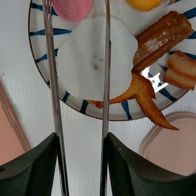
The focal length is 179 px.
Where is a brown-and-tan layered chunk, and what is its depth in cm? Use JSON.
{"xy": [179, 72], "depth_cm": 19.1}
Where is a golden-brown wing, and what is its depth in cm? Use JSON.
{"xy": [147, 97], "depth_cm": 19.6}
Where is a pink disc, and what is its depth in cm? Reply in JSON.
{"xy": [73, 8], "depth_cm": 19.2}
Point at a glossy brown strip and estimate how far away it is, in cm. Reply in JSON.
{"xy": [163, 34], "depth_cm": 18.1}
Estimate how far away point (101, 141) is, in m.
0.252
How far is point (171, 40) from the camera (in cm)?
18.2
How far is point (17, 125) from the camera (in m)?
0.252
